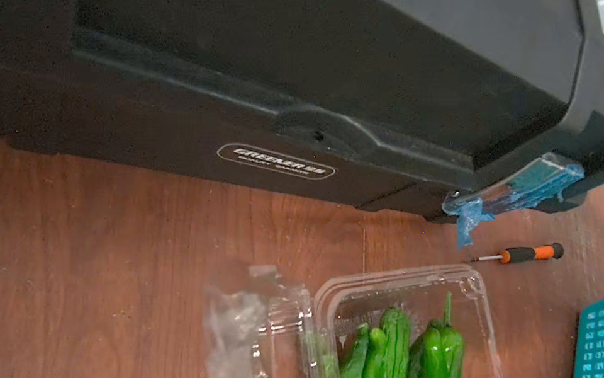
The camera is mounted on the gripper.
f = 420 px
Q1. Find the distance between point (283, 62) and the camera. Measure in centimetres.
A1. 14.9 cm.

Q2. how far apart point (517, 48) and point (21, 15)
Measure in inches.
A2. 5.8 in.

